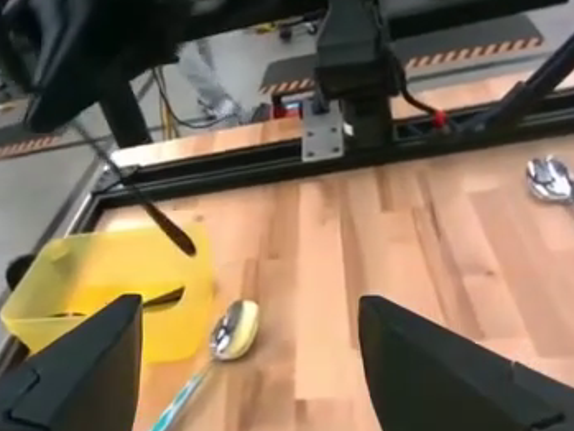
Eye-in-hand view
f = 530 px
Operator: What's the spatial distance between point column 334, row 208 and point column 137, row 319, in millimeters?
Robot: 520
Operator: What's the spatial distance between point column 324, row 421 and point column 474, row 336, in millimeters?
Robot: 135
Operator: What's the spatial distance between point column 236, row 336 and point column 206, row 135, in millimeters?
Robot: 421
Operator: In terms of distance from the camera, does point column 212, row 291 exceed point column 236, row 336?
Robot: Yes.
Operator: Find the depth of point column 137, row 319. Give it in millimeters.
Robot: 94
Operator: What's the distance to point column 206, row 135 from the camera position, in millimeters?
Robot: 800
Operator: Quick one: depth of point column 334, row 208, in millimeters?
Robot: 607
